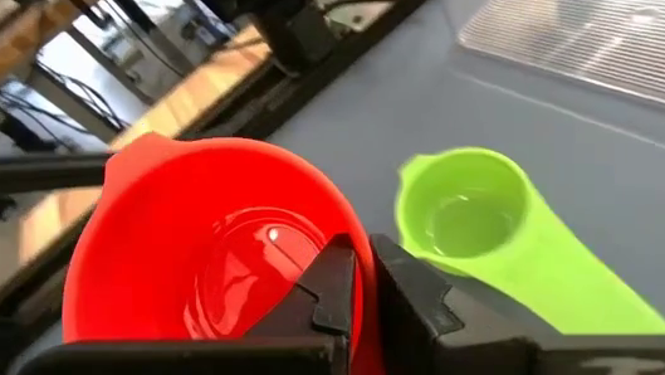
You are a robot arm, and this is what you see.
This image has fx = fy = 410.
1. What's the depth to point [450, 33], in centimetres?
It's about 31 cm away.
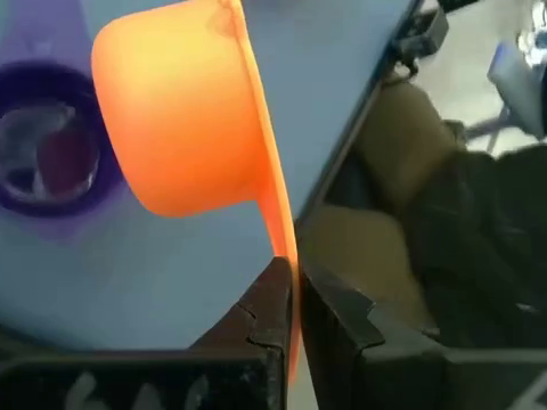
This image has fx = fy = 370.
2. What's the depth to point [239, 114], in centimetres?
It's about 10 cm away.
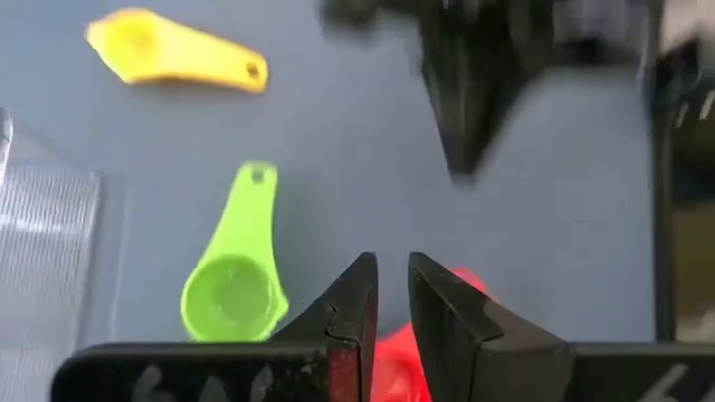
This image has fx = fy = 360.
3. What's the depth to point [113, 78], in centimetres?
It's about 29 cm away.
